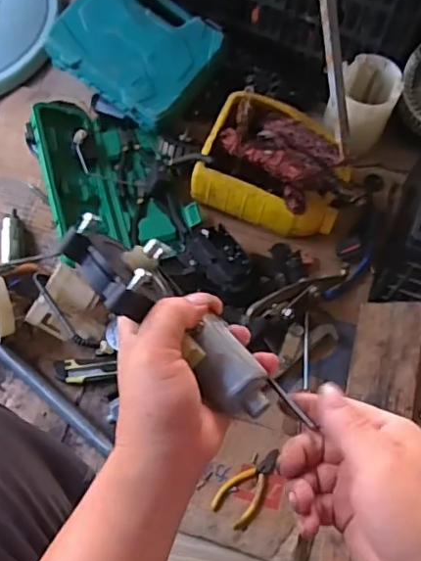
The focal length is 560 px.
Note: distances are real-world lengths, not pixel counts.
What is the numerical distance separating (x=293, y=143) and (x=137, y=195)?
251 millimetres

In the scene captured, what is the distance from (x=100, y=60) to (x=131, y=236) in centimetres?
27.6

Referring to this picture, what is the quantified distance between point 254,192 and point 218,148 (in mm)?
92

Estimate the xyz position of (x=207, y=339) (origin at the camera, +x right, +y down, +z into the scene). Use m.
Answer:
(-0.002, 0.038, 0.356)

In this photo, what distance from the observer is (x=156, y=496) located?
312 mm

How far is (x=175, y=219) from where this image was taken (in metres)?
0.883

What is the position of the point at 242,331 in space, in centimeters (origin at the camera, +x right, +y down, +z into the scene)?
(2.2, 3.6, 39.0)

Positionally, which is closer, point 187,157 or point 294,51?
point 187,157

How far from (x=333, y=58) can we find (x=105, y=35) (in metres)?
0.382

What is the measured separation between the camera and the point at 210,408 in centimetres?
35.0

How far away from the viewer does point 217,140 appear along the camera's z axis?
860 mm

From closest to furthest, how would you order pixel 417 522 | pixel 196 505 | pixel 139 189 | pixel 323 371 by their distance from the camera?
pixel 417 522 < pixel 196 505 < pixel 323 371 < pixel 139 189

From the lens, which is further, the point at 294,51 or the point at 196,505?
the point at 294,51

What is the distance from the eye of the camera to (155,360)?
31.2 centimetres

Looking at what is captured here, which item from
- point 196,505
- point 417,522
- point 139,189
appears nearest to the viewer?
point 417,522

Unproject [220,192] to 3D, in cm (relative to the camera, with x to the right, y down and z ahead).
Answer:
(1.4, -12.7, 84.1)

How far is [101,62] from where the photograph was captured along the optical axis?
0.899 meters

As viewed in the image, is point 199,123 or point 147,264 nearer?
point 147,264

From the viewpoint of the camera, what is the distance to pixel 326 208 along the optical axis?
85.3cm

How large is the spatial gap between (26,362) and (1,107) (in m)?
0.464

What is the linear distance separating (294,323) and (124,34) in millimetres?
523

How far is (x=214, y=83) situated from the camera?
3.215 ft

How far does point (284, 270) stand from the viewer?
868 mm
